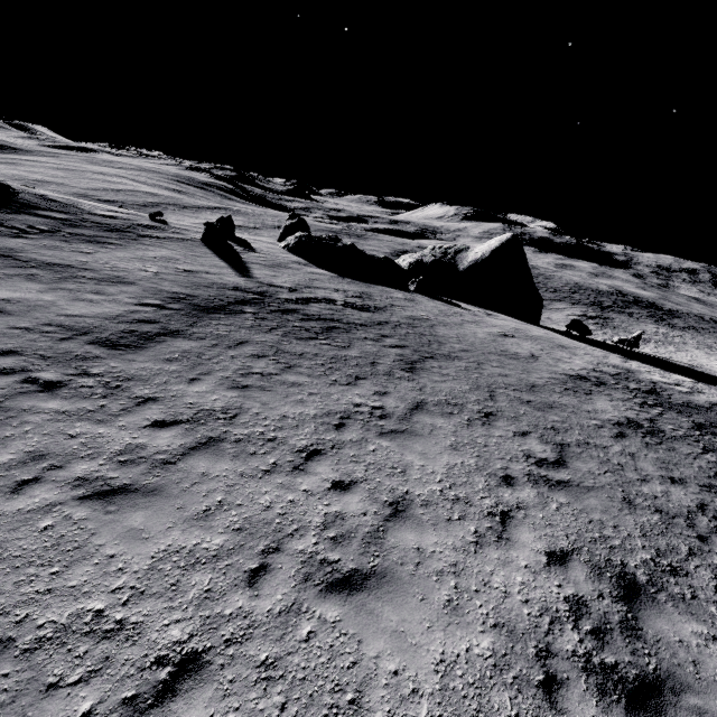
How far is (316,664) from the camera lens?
4340mm

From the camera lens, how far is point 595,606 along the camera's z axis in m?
5.76

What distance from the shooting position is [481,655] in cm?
478

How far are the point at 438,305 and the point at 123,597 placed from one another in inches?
799

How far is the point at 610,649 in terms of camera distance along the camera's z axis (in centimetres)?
518

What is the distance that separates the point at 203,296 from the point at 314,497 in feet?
37.8

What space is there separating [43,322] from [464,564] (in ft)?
42.8

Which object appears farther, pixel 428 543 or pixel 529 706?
pixel 428 543

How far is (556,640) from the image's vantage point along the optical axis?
5156mm

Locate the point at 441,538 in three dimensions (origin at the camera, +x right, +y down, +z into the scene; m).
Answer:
(1.49, 3.22, 6.41)

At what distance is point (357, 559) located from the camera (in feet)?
18.7

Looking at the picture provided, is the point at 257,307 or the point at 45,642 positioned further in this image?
the point at 257,307

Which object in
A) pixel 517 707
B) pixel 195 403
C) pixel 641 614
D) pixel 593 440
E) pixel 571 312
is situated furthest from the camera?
pixel 571 312

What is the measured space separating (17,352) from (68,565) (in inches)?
278

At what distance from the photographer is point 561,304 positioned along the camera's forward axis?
61406mm

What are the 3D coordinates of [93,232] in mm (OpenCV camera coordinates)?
(-14839, -7059, 20078)

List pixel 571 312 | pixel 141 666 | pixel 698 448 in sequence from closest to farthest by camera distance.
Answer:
pixel 141 666, pixel 698 448, pixel 571 312

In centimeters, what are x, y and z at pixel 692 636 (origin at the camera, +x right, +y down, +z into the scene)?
(523, 435, 561)

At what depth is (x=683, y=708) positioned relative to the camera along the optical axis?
4.66 m

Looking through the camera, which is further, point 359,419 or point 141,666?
point 359,419

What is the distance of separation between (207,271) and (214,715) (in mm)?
17664

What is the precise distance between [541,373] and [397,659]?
12.9 metres

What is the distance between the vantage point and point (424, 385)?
1180cm
